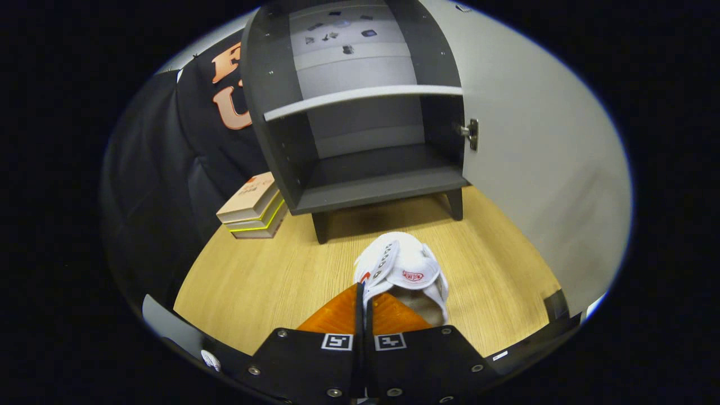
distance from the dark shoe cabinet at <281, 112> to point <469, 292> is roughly 44.9cm
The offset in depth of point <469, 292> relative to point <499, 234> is -8.6cm.
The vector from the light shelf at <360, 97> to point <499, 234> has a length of 41.5cm.
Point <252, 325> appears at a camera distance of 24.3cm.
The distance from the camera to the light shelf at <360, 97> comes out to 21.7cm.
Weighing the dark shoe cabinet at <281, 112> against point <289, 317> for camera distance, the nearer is the dark shoe cabinet at <281, 112>.
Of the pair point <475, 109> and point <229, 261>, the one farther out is point <229, 261>.
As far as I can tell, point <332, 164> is 50.9cm from the camera.
